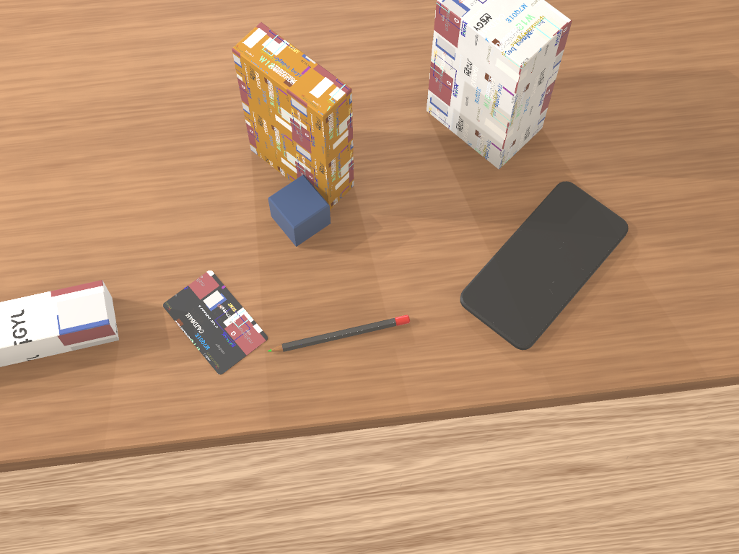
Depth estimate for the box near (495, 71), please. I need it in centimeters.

The box near (495, 71) lies at roughly 91 cm from the camera.

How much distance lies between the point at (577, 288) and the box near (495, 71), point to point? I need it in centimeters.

The box near (495, 71) lies at a distance from the point at (577, 288) of about 21 cm.

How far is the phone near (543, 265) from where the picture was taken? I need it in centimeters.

The estimated depth of the phone near (543, 265) from the camera is 99 cm.

